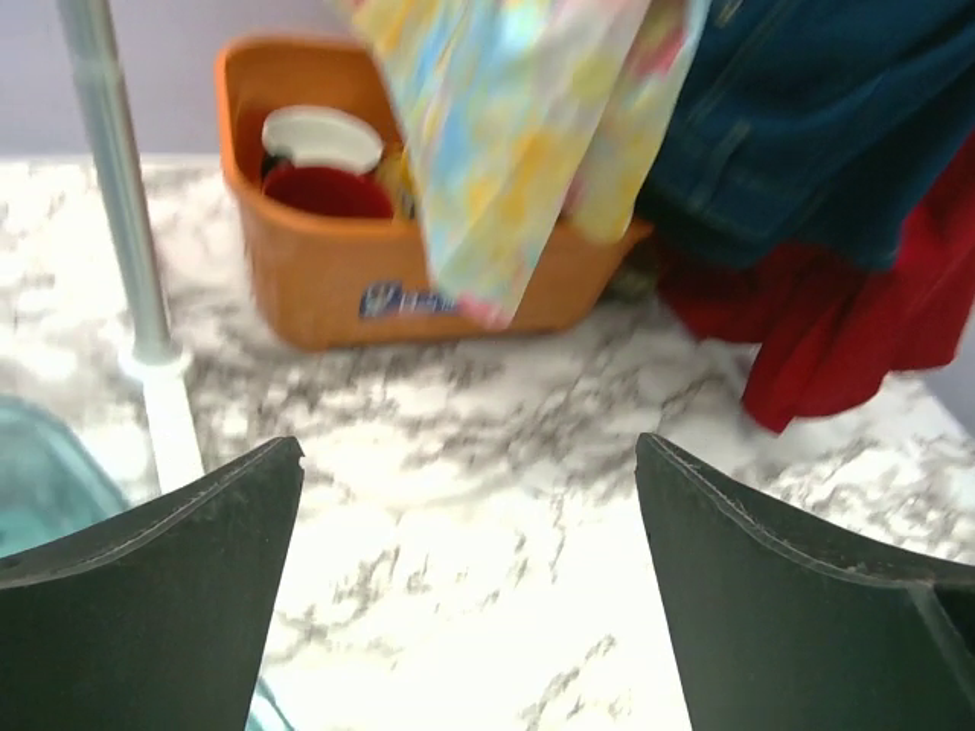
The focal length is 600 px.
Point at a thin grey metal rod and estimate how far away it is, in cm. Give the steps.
Pixel: (110, 145)
Opposite edges: (100, 184), (140, 176)
Span in pixels = √((140 − 100)² + (184 − 176)²) = 41 px
Real span ≈ 2.2 cm
Distance from the camera = focal length × real span / span in pixels = 600 × 2.2 / 41 = 32.2 cm
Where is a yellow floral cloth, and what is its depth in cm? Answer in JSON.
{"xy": [533, 105], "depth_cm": 25.5}
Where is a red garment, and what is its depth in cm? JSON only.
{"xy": [834, 326], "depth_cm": 49.8}
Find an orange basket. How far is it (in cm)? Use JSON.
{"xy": [337, 280], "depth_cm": 46.0}
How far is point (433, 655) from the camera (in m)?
0.416
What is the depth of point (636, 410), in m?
0.606
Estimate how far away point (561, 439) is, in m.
0.560
